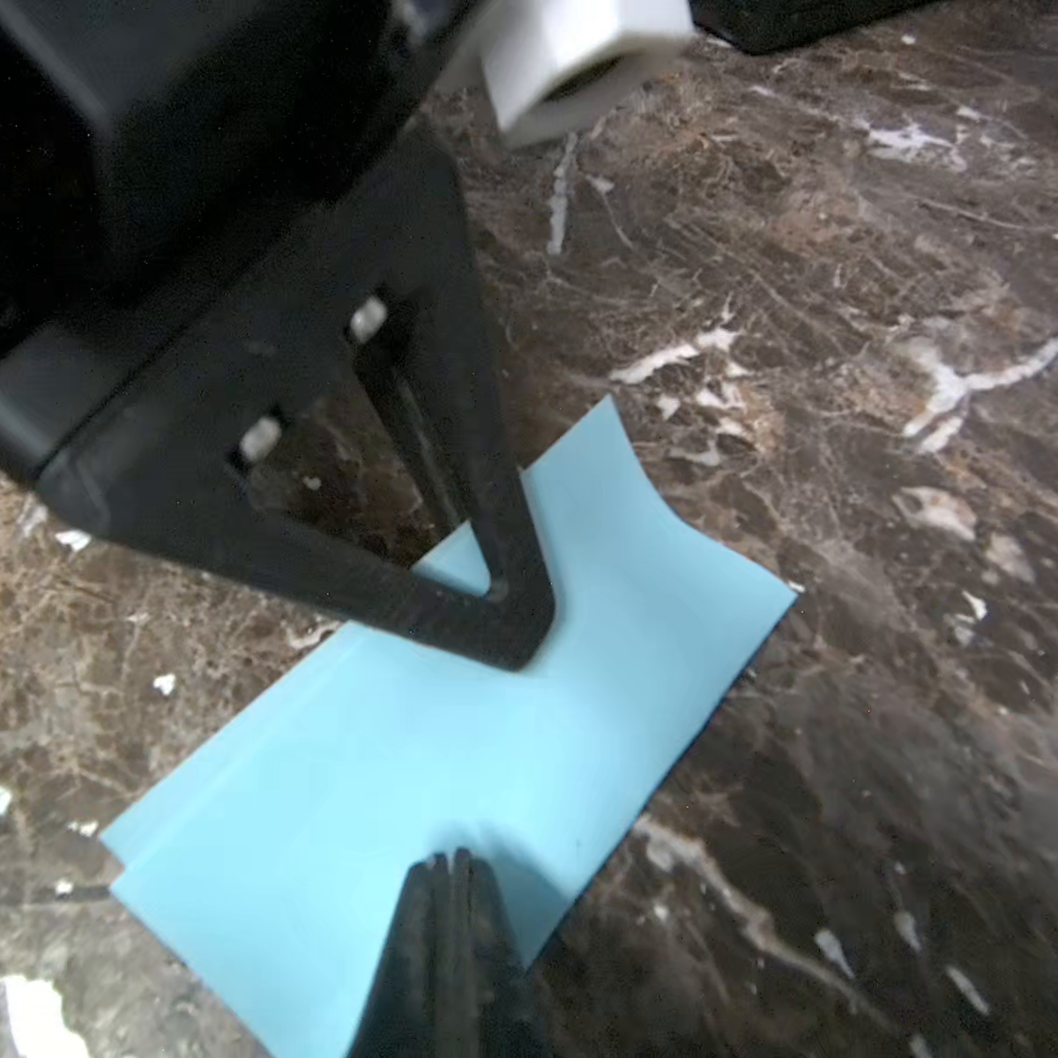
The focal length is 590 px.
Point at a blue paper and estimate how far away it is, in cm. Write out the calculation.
Location: (399, 755)
Opposite edges: (211, 987), (722, 547)
Apparent size = √((722 − 211)² + (987 − 547)²) = 674 px
Physical size ≈ 12.4 cm
Distance = focal length × physical size ÷ apparent size = 590 × 12.4 ÷ 674 = 10.9 cm
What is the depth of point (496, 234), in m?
0.195
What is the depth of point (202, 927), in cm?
9.9
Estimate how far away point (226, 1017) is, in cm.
9.3
